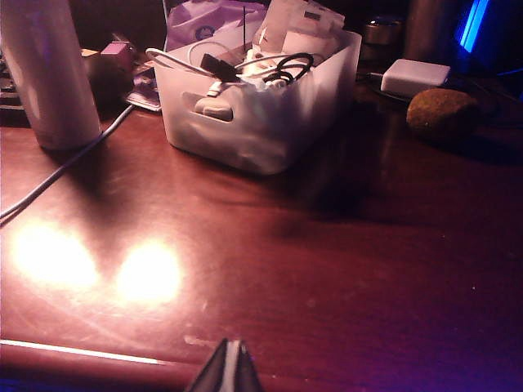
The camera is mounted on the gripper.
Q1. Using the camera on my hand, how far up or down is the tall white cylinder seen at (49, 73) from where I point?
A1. Nudge it 1.2 centimetres up.

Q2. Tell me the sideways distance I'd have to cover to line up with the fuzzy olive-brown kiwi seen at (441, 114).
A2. Probably 18.1 centimetres right.

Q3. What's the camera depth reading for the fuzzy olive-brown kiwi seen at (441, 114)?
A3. Roughly 37.5 centimetres.

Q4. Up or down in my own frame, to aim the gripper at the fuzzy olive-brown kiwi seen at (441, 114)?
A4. In the gripper's frame, the vertical direction toward the fuzzy olive-brown kiwi seen at (441, 114) is down.

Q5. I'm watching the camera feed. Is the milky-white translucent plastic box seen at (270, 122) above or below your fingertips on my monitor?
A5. In the image, the milky-white translucent plastic box seen at (270, 122) is above the fingertips.

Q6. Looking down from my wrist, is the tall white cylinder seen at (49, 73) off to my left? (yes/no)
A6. yes

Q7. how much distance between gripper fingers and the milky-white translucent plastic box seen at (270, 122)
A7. The fingertips are 25.1 centimetres from the milky-white translucent plastic box seen at (270, 122).

